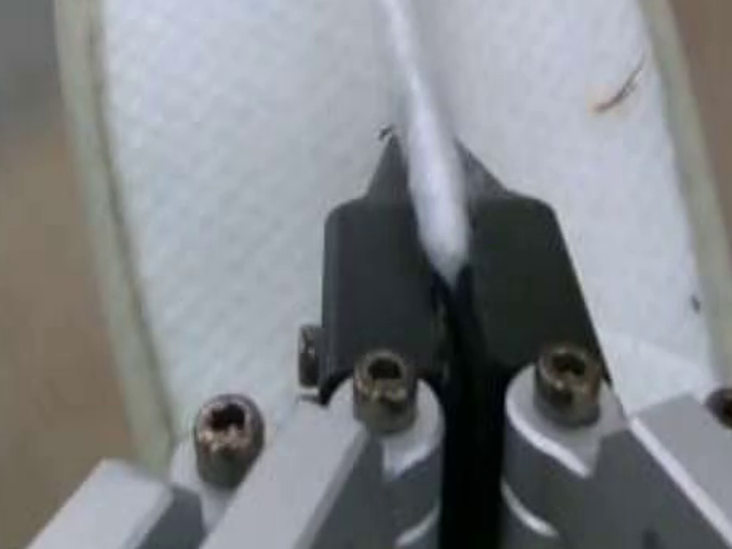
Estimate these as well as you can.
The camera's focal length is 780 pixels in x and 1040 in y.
Q1. Along the viewing direction, how far away is the surface at (5, 188)?
[a] 1.398 m [b] 0.672 m [c] 0.969 m
A1. [b]

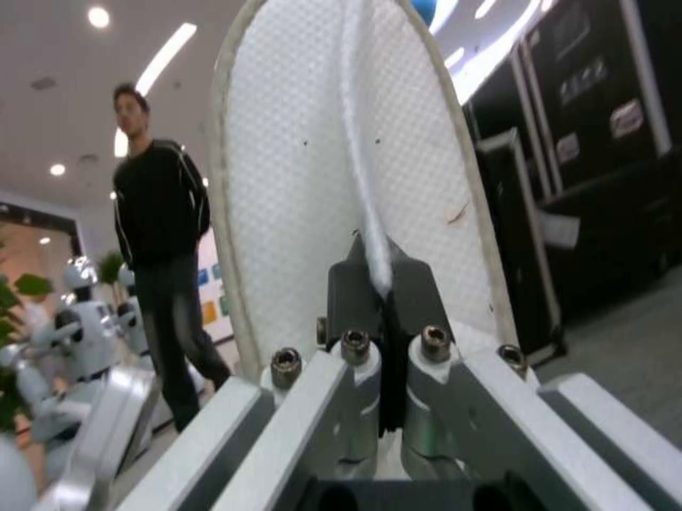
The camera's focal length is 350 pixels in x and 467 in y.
Q2. Along the viewing direction, how far away is the surface at (101, 89)?
[a] 15.723 m [b] 3.633 m [c] 32.706 m [d] 7.558 m
A2. [b]

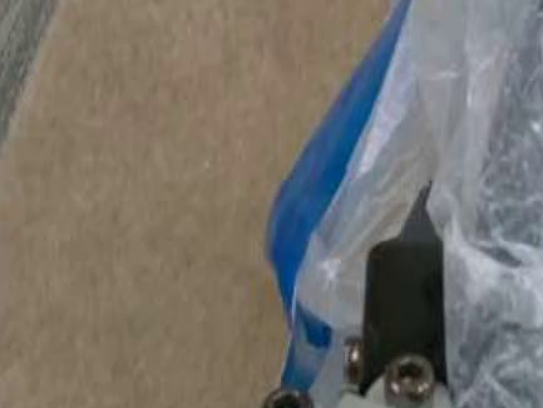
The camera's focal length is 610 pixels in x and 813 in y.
Q3. Along the viewing direction, how far away is the surface at (529, 153)?
[a] 0.105 m [b] 0.198 m [c] 0.377 m [d] 0.715 m
A3. [a]

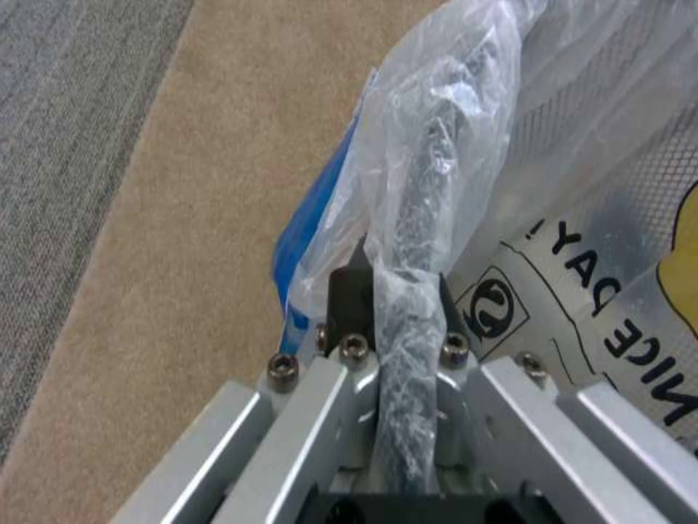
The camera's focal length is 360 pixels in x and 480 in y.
Q4. Along the viewing direction, how far away is the surface at (23, 188)?
[a] 0.431 m [b] 1.433 m [c] 0.786 m
A4. [a]

